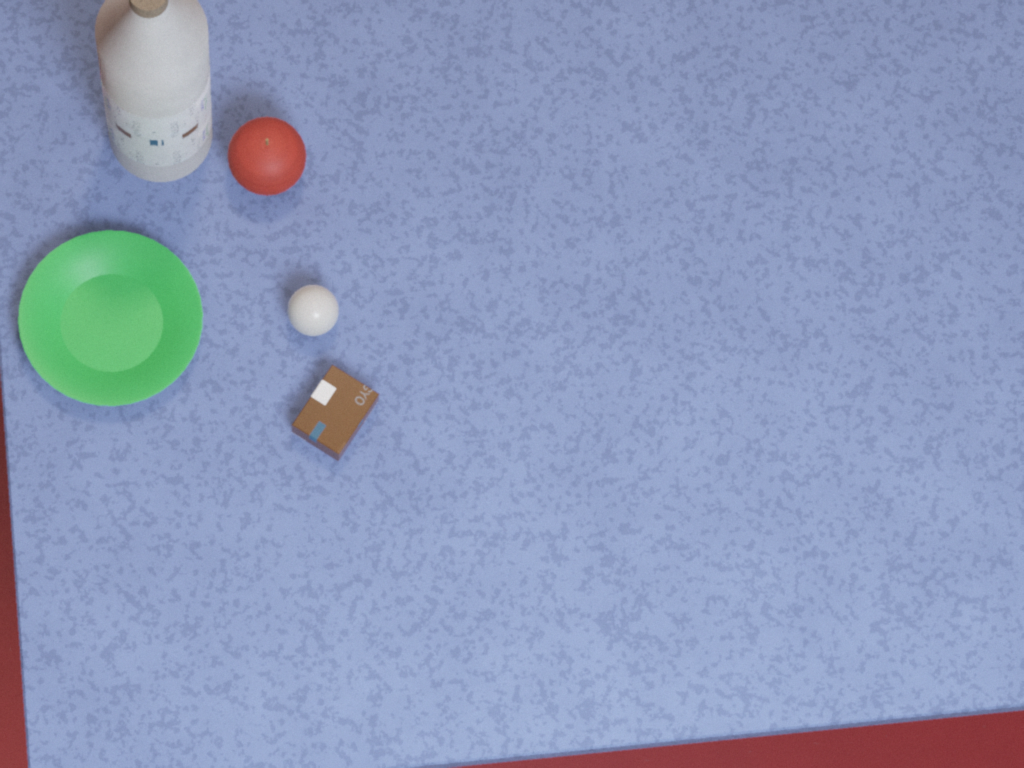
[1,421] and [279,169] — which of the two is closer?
[279,169]

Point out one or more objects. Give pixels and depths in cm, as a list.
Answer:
- ball (313, 310): 248.3 cm
- box (335, 412): 247.9 cm

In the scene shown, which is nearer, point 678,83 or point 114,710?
point 114,710

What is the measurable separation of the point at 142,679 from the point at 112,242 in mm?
369

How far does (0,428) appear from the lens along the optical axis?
335.3cm

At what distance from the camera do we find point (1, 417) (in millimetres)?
3357

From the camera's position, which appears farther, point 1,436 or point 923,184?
point 1,436

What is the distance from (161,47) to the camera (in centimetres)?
229.8

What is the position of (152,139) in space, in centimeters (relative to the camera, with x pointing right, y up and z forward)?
(-29.4, 20.0, 244.4)

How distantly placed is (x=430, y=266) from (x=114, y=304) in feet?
0.88

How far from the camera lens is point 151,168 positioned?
251.4 cm

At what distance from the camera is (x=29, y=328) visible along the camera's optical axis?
2.48 metres

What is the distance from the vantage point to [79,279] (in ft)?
8.24

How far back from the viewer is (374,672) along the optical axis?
245.0 cm

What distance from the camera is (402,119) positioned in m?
2.58

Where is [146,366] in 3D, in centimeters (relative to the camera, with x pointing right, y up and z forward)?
(-30.5, 1.5, 249.5)

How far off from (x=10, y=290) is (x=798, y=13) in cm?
72.9

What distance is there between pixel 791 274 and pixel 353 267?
14.81 inches
